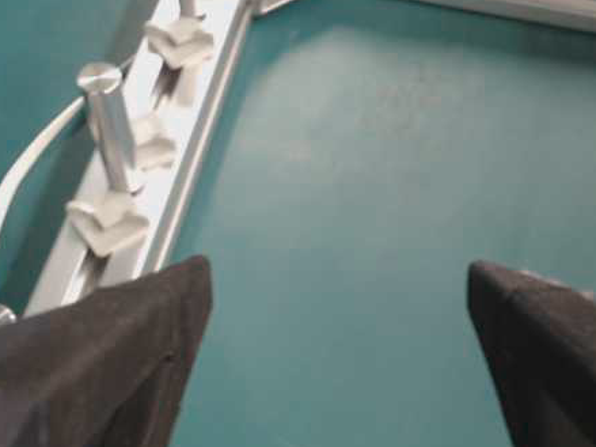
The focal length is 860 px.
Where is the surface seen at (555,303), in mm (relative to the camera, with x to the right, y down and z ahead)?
(38, 12, 126)

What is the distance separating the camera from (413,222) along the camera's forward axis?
324 mm

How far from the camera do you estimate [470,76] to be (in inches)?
14.32

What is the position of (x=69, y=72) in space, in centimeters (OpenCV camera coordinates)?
(-9.4, -6.2, 35.8)

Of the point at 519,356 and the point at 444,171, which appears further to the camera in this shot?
the point at 444,171

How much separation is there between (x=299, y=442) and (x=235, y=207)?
0.306 feet

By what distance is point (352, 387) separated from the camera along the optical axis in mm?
289

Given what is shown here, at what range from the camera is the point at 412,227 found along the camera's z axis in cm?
32.3

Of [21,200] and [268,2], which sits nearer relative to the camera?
[21,200]

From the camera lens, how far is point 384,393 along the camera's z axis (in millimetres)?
288

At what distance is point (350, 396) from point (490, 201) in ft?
0.318

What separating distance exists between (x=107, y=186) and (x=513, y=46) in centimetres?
18.9

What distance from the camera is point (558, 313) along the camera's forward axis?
0.396ft

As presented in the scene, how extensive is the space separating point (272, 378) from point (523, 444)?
0.537 ft

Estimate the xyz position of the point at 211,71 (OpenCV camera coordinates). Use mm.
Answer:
(-32, -56, 319)

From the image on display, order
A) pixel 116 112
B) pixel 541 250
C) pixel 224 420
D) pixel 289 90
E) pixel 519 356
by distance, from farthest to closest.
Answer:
1. pixel 289 90
2. pixel 541 250
3. pixel 224 420
4. pixel 116 112
5. pixel 519 356

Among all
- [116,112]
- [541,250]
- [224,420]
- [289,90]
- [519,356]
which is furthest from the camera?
[289,90]

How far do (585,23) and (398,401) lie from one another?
0.628 feet

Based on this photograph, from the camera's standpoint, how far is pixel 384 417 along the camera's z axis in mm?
283

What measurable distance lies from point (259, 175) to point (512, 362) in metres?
0.205

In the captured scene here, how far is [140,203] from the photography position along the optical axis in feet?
0.937

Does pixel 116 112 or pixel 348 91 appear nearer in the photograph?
pixel 116 112

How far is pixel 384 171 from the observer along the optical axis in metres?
0.337
